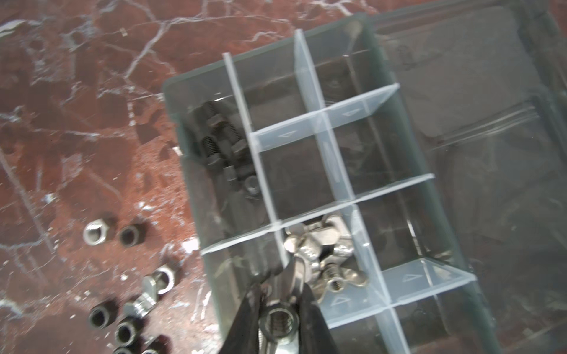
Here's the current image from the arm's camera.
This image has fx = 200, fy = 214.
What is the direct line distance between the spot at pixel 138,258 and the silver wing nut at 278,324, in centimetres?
The segment joining the spot at pixel 138,258 and the silver wing nut at 278,324 has a length of 20.3 centimetres.
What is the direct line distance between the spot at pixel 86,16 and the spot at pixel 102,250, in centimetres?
The segment joining the spot at pixel 86,16 and the spot at pixel 102,250 has a length of 27.4 centimetres.
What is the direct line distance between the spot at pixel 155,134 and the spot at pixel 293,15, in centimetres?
The segment joining the spot at pixel 155,134 and the spot at pixel 293,15 has a length of 21.0 centimetres.
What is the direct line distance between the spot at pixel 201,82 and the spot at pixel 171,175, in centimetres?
The segment joining the spot at pixel 201,82 and the spot at pixel 171,175 has a length of 10.0 centimetres.
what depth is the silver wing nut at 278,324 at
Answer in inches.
The silver wing nut at 278,324 appears at a camera distance of 3.1 inches.
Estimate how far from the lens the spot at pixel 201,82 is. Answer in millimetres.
The spot at pixel 201,82 lies at roughly 195 millimetres from the camera.
